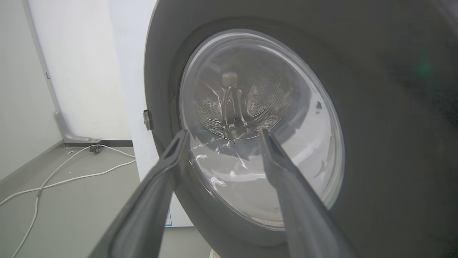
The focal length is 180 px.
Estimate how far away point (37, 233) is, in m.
0.583
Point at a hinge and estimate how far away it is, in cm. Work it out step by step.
Position in the image: (147, 113)
Edges: (146, 109), (149, 129)
Size in the image = sqrt((149 - 146)^2 + (129 - 109)^2) = 20 px
True size: about 4.7 cm
Distance from the camera = focal length * true size / size in the image = 180 * 4.7 / 20 = 42.3 cm
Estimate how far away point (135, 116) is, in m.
0.432
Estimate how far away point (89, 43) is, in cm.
86.3
